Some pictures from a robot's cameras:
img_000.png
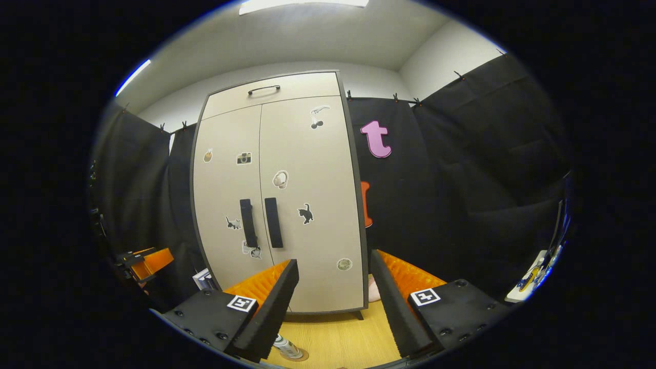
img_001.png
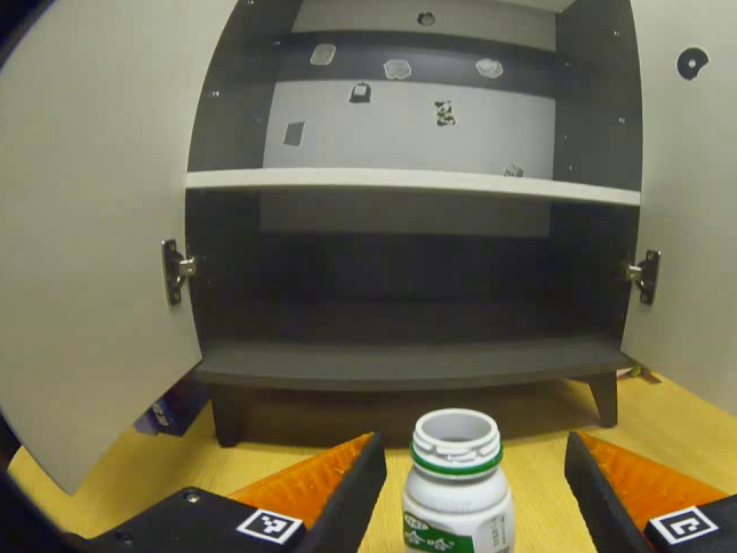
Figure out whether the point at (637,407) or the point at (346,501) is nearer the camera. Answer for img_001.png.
the point at (346,501)
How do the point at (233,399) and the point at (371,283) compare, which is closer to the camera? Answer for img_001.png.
the point at (233,399)
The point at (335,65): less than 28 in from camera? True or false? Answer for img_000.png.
false
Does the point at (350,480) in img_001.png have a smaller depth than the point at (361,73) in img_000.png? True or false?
true
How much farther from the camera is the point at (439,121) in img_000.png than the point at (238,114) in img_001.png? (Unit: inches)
13.4 in
